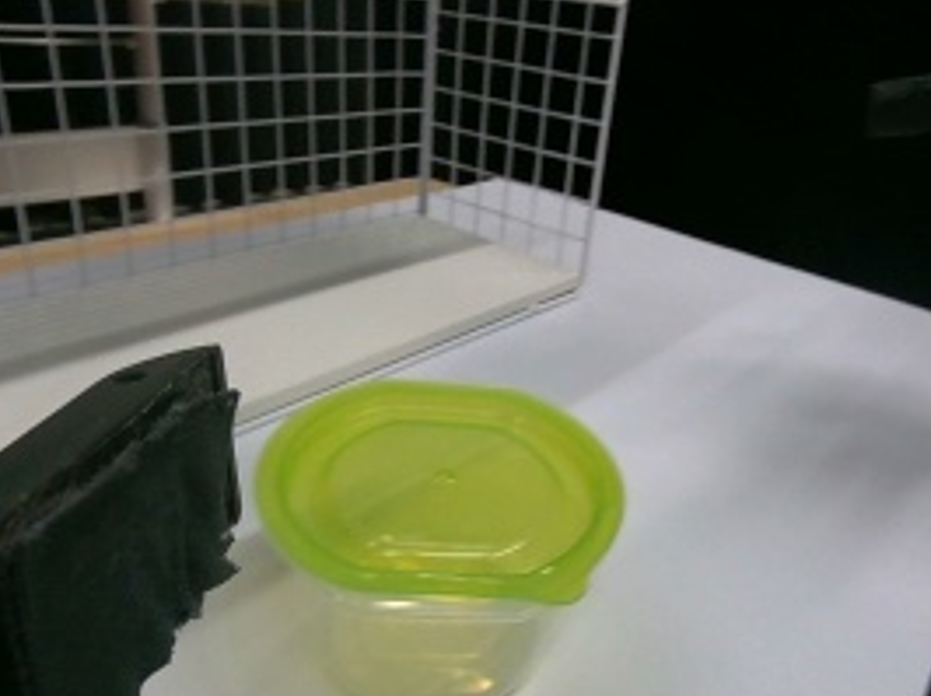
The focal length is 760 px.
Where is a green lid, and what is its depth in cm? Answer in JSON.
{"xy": [439, 487], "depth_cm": 22.1}
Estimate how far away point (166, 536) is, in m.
0.080
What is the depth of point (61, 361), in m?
0.336
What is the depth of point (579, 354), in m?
0.443
